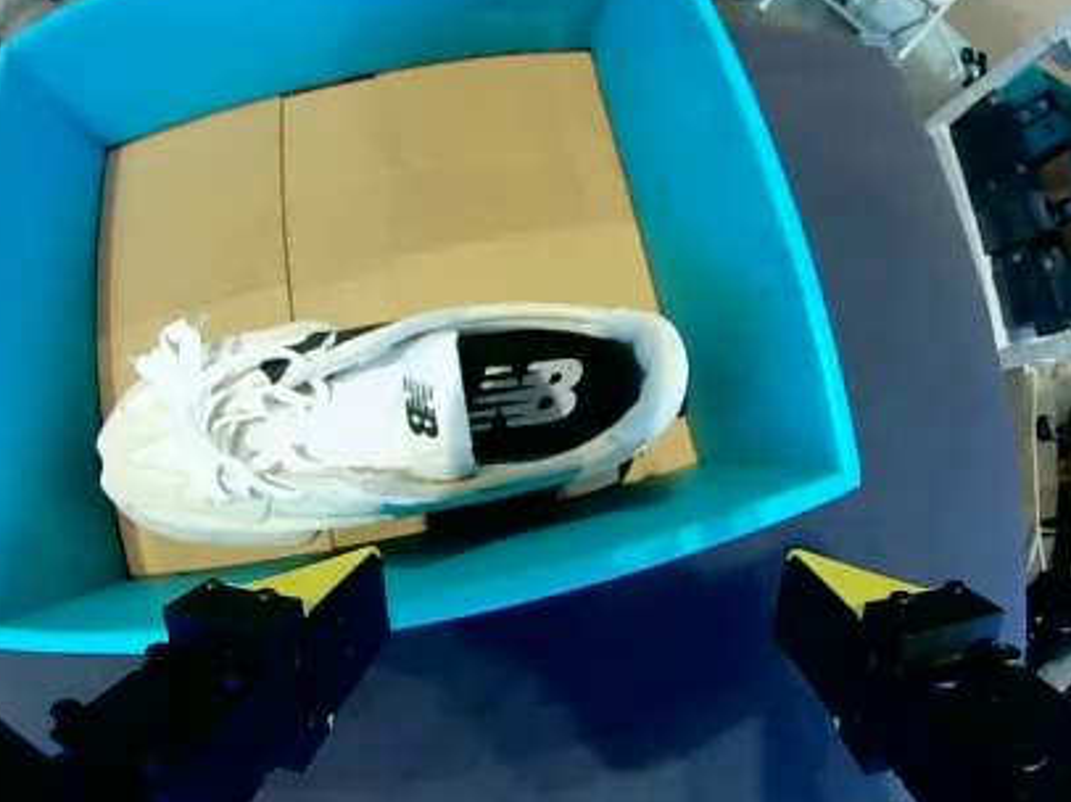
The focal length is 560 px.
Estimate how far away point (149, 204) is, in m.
0.265
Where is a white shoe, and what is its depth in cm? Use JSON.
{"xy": [270, 436], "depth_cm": 18.9}
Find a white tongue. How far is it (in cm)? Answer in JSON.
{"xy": [394, 415], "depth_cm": 19.0}
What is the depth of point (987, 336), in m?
0.395
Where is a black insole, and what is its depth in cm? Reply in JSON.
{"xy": [544, 389], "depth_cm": 20.3}
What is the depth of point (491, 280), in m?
0.306
